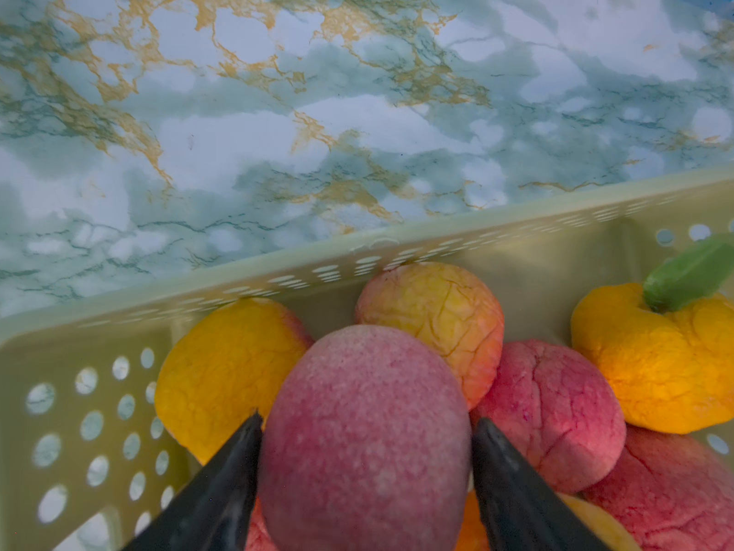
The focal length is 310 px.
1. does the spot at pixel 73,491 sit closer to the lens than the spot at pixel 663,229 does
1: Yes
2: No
1: Yes
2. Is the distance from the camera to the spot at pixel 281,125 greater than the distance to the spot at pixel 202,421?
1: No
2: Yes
2: Yes
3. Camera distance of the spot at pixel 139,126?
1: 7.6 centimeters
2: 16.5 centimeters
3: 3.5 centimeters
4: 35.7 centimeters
2: 16.5 centimeters
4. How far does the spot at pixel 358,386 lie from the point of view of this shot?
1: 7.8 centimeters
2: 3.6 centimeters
1: 7.8 centimeters
